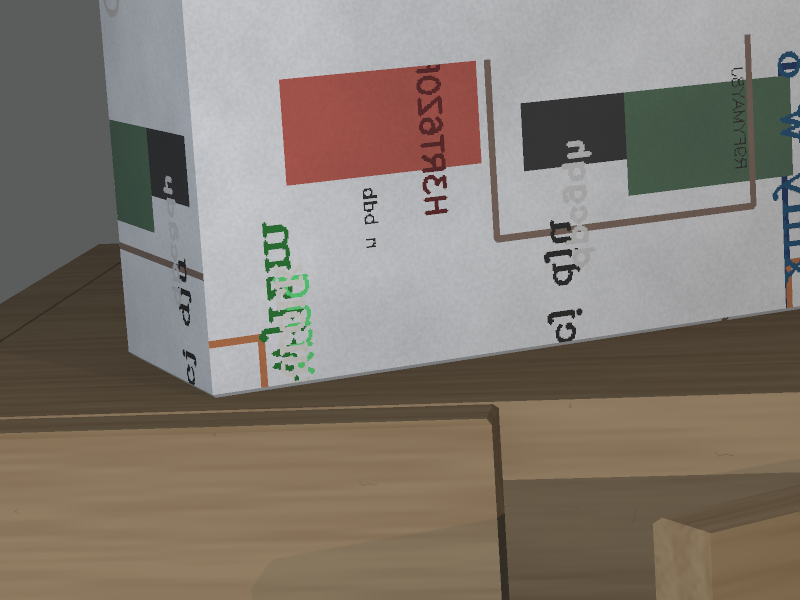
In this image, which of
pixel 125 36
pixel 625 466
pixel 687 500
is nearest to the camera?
pixel 625 466

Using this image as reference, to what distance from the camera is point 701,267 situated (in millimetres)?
503

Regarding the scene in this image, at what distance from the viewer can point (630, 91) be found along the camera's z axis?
1.607 feet

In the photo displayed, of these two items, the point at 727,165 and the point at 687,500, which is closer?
the point at 727,165

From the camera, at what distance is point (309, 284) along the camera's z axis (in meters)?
0.466

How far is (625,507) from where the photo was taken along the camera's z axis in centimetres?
67.3

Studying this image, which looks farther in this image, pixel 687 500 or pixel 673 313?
pixel 687 500

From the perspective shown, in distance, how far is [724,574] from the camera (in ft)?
1.137

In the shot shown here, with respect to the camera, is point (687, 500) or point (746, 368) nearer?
point (746, 368)

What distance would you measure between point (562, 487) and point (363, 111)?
0.235 meters

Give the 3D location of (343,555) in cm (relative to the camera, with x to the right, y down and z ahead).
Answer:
(-1.1, 4.8, 43.6)

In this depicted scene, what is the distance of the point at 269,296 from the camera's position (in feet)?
1.518

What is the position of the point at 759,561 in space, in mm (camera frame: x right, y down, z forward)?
(54, 40, 350)

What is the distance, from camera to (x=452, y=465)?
0.430m

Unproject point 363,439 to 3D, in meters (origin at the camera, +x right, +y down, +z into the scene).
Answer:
(-0.007, 0.026, 0.432)

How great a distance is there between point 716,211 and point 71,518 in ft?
0.515

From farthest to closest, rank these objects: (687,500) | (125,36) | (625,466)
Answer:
(687,500) → (125,36) → (625,466)

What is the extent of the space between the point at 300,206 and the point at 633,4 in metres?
0.085

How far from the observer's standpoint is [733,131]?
1.645 feet

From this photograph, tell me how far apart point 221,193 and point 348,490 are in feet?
0.216

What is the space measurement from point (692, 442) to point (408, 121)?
8.9 centimetres

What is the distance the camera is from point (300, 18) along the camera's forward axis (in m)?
0.457
